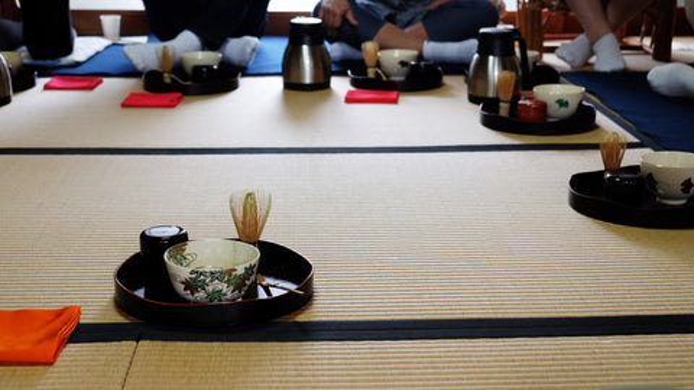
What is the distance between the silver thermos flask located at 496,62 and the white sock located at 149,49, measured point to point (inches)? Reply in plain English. A straight line from the silver thermos flask located at 496,62 to the white sock located at 149,49 would be 39.2 inches long.
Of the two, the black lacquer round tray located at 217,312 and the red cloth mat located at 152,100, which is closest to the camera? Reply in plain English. Of the black lacquer round tray located at 217,312 and the red cloth mat located at 152,100, the one in front from the camera's view is the black lacquer round tray.
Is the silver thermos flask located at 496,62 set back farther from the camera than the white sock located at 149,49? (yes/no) no
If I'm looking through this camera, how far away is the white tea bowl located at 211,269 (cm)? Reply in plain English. The white tea bowl located at 211,269 lies at roughly 183.0 centimetres from the camera.
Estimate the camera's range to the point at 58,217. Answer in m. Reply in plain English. From the lens, the point at 58,217 is about 2.194 metres away.
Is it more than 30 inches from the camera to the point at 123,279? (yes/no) yes
